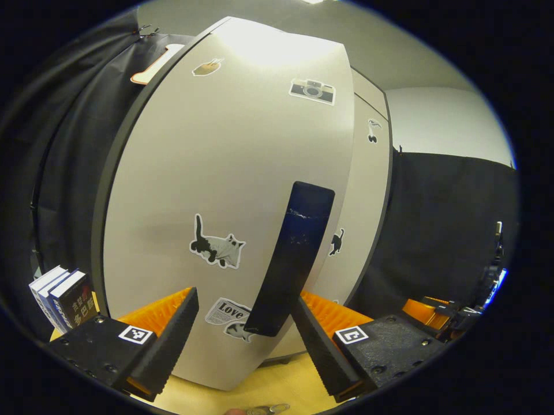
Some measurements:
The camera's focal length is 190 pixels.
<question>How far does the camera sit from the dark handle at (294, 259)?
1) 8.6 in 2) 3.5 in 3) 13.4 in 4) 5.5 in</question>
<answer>4)</answer>
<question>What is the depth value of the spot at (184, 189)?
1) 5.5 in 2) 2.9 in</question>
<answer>1)</answer>
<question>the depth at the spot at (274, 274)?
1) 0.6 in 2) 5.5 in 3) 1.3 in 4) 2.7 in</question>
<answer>2)</answer>
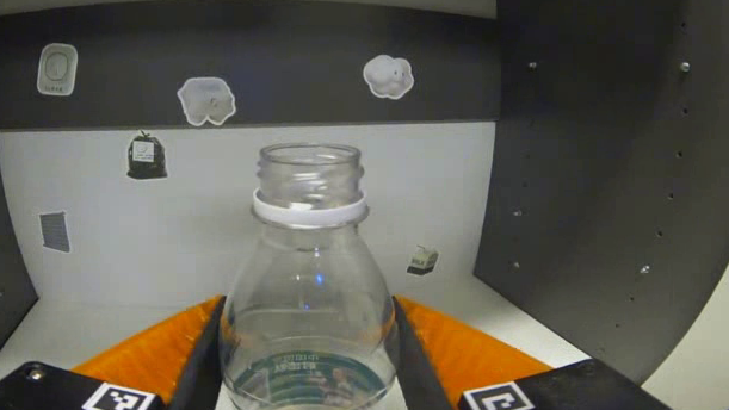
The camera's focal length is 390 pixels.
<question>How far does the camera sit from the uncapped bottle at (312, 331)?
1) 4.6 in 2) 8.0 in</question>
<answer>1)</answer>
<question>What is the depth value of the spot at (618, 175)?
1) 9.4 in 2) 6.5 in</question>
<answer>1)</answer>
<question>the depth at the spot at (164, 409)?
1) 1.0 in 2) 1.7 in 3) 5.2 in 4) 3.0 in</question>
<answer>4)</answer>
